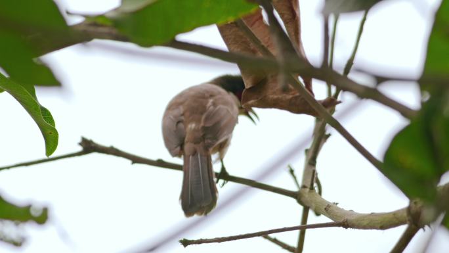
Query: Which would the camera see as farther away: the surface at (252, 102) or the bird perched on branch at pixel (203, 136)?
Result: The bird perched on branch at pixel (203, 136).
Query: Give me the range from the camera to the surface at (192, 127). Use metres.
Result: Approx. 1.308 metres.
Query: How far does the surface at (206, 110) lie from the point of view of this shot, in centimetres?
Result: Approx. 134.4 centimetres.
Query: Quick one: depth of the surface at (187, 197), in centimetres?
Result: Approx. 117.5 centimetres.
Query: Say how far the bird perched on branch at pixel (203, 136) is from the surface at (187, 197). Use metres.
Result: Approx. 0.127 metres.
